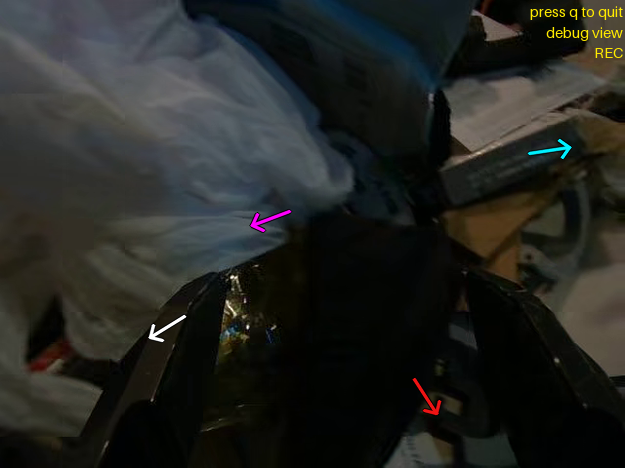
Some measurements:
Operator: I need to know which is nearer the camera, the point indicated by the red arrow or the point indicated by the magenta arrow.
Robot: the point indicated by the magenta arrow
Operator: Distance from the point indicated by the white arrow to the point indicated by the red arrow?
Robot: roughly 151 mm
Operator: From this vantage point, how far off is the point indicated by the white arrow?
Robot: roughly 76 mm
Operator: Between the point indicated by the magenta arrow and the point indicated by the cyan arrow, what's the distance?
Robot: roughly 214 mm
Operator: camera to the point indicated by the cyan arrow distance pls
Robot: roughly 250 mm
